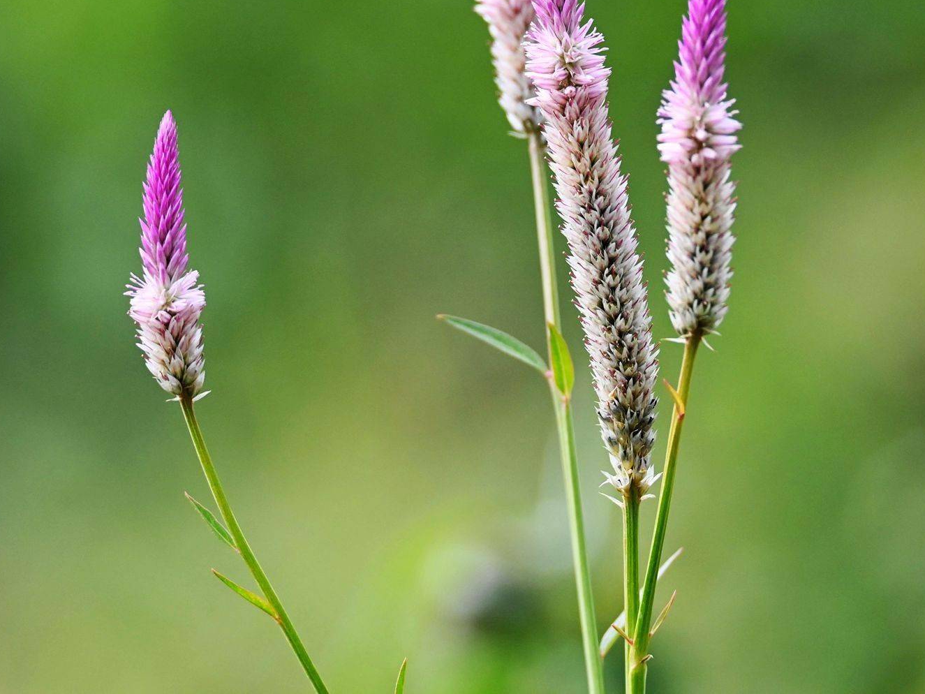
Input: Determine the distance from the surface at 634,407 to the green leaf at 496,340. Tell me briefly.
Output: It comes to 0.040 m.
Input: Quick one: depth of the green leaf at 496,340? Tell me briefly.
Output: Depth: 0.395 m.
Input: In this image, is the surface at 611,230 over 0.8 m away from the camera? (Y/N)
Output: N
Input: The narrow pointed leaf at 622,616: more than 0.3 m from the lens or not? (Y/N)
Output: Y
